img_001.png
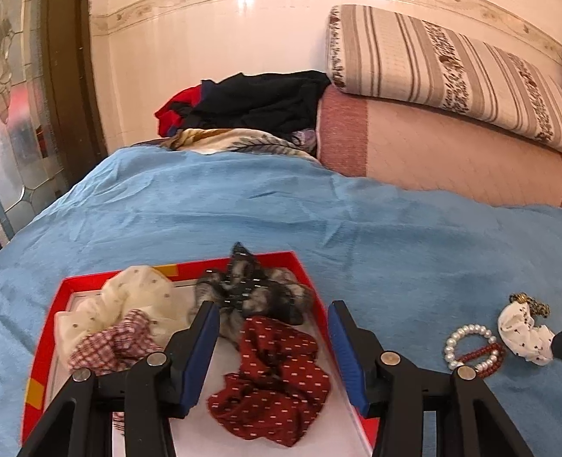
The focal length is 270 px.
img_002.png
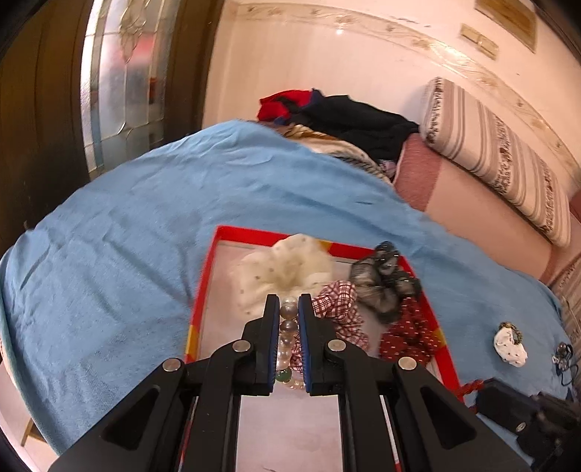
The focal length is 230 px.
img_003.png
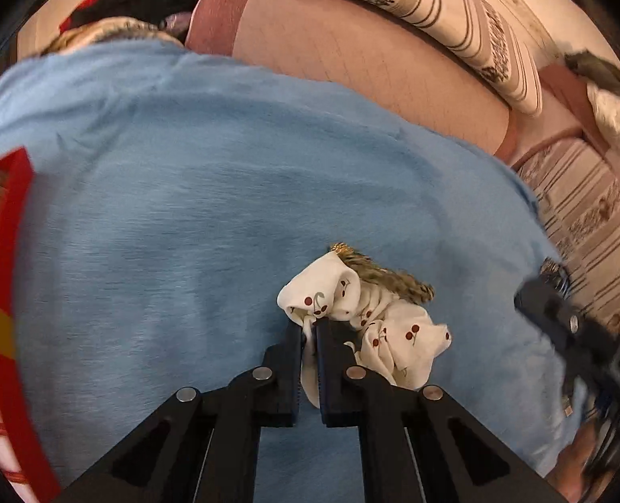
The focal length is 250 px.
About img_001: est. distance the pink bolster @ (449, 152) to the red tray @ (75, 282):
69.7 centimetres
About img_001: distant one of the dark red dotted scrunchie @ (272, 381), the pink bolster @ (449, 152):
the pink bolster
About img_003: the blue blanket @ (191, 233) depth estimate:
12.8 centimetres
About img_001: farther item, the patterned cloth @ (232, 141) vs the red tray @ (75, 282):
the patterned cloth
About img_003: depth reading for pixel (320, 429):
10.1 centimetres
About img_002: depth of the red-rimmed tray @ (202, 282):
19.6 centimetres
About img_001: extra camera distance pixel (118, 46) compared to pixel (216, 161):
22.1 centimetres
